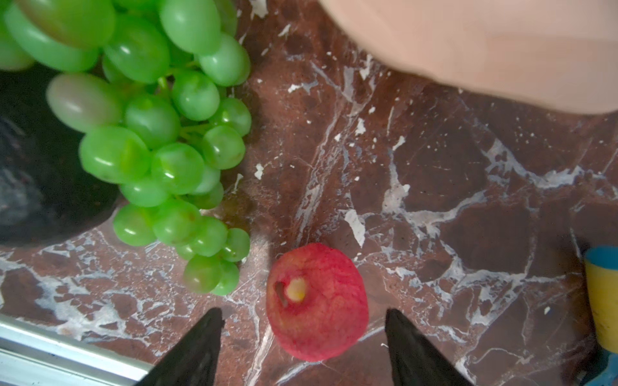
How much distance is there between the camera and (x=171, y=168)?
78 millimetres

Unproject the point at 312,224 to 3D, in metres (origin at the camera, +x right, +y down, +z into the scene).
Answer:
(0.007, 0.019, 0.145)

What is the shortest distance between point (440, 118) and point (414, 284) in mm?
115

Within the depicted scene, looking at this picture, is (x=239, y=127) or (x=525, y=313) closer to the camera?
(x=239, y=127)

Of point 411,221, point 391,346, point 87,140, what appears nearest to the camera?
point 87,140

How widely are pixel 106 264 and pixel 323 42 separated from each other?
0.177m

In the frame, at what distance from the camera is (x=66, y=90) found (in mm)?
67

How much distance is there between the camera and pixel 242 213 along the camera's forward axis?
136 millimetres

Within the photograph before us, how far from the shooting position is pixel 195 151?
0.085m

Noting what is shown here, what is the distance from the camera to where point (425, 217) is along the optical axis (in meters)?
0.156

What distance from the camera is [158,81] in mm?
88

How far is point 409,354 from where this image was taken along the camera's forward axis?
74mm

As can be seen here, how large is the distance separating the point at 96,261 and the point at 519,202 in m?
0.293

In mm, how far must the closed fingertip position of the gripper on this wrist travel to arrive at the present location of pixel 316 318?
10

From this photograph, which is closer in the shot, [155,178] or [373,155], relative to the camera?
[155,178]

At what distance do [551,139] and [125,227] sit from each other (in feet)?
0.875

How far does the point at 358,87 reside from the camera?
13.0 cm

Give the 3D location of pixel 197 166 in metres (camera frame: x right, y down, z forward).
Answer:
(-0.040, -0.010, 0.084)

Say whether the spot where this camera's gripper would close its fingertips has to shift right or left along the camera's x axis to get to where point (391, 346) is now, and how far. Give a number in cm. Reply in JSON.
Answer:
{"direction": "right", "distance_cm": 3.9}

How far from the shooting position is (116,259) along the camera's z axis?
0.132m

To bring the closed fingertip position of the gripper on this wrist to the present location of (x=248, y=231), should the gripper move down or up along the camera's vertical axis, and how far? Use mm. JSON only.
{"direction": "up", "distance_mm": 28}

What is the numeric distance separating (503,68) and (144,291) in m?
0.216

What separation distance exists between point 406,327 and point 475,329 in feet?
0.556

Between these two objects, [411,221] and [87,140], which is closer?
[87,140]

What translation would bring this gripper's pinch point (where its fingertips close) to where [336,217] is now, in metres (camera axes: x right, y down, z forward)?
(0.025, -0.035, 0.052)

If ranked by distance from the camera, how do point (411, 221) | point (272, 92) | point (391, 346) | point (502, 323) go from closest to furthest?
point (391, 346) < point (272, 92) < point (411, 221) < point (502, 323)

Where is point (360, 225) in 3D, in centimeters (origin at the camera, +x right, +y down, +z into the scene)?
(4.1, 2.0, 15.0)
